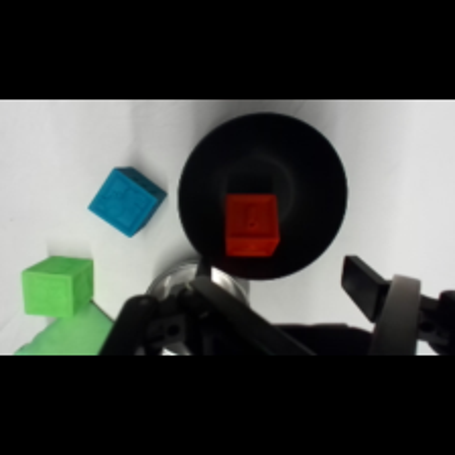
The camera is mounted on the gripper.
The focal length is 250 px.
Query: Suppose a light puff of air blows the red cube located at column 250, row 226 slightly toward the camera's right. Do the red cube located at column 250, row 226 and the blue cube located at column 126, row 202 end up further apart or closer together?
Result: Further apart.
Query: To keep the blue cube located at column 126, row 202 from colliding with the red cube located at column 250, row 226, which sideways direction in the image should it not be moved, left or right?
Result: Right.
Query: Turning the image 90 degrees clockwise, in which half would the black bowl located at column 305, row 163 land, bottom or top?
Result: Bottom.
